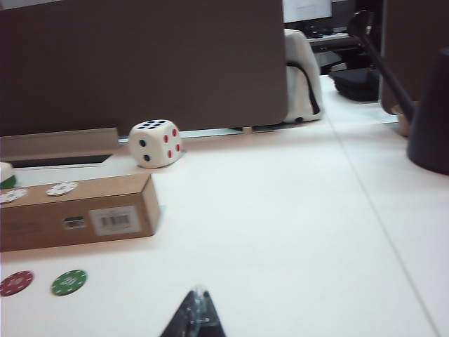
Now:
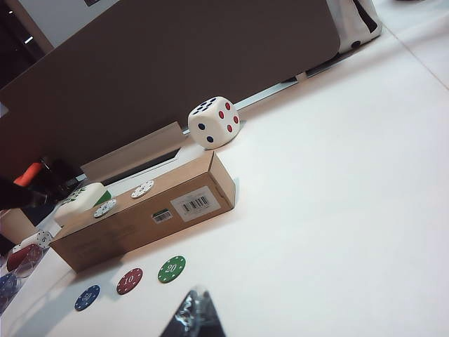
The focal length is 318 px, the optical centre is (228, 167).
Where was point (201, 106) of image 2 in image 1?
[148, 123]
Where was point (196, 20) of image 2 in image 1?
[170, 43]
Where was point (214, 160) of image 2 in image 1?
[148, 182]
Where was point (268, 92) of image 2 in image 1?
[214, 132]
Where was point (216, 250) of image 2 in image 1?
[123, 274]
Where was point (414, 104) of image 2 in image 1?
[332, 189]
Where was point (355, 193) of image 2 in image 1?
[268, 253]
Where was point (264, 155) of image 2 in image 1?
[196, 191]
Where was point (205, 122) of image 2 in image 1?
[148, 140]
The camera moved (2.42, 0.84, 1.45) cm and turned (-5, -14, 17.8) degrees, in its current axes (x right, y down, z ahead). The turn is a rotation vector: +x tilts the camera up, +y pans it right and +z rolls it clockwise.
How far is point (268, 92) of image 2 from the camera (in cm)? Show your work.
In image 1: (214, 132)
Lens distortion: small
Without the rotation = (214, 132) rotated by (5, 14, -17.8) degrees = (277, 97)
Parallax in x = 277 − 268 = 9 px, too small to triangulate
Estimated depth ≈ 80.7 cm
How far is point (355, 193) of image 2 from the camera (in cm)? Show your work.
In image 1: (268, 253)
Lens distortion: small
Without the rotation = (268, 253) rotated by (5, 14, -17.8) degrees = (371, 200)
Parallax in x = 371 − 355 = 16 px
Pixels from centre = 371 − 228 = 143 px
Depth = (focal length × move right − pixels from centre × move ahead) / parallax = (318 × 2.42 − 143 × 1.45) / 16 = (769.56 − 207.35) / 16 = 562.21 / 16 = 35.1 cm
